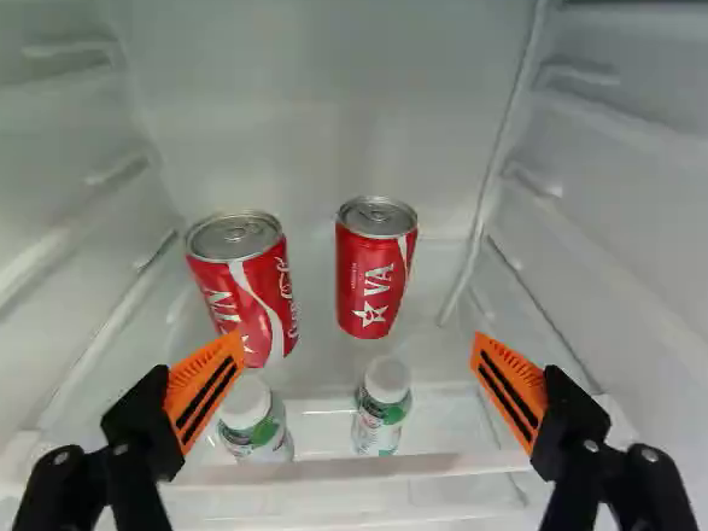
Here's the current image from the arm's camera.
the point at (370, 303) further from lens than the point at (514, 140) No
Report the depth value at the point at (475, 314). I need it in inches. 15 inches
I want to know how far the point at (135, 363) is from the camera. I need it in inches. 11 inches
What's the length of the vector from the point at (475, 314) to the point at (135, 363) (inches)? 16 inches
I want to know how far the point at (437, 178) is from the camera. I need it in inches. 14 inches
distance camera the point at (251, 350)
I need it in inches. 8 inches
